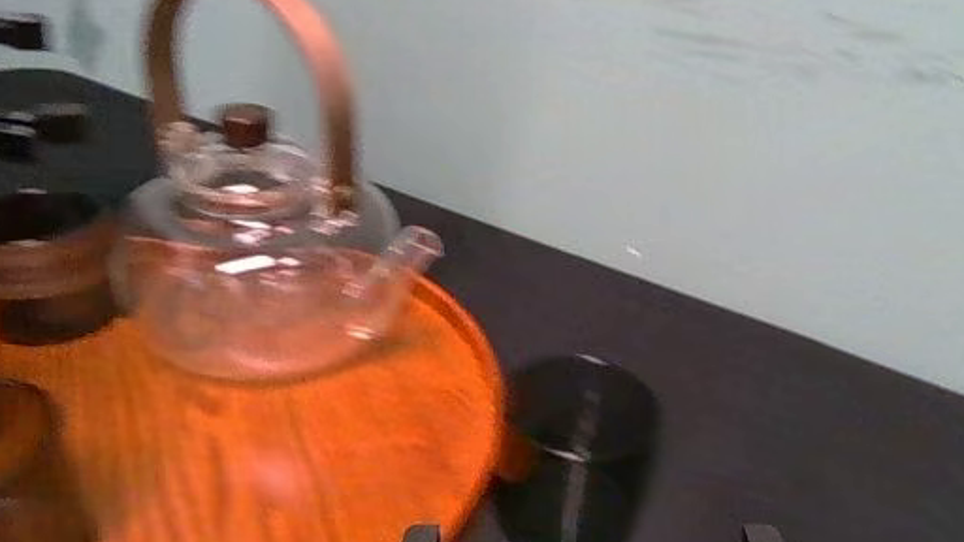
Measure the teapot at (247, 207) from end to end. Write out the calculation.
Physical size ≈ 18.4 cm
Edges: (151, 21), (330, 365)
Apparent size = √((330 − 151)² + (365 − 21)²) = 388 px
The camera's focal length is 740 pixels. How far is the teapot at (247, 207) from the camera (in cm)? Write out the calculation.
Depth = focal length × physical size / apparent size = 740 × 18.4 / 388 = 35.1 cm
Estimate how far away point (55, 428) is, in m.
0.25
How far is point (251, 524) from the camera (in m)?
0.29
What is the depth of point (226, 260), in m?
0.34
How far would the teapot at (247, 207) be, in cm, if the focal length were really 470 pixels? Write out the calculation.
Depth = focal length × physical size / apparent size = 470 × 18.4 / 388 = 22.3 cm
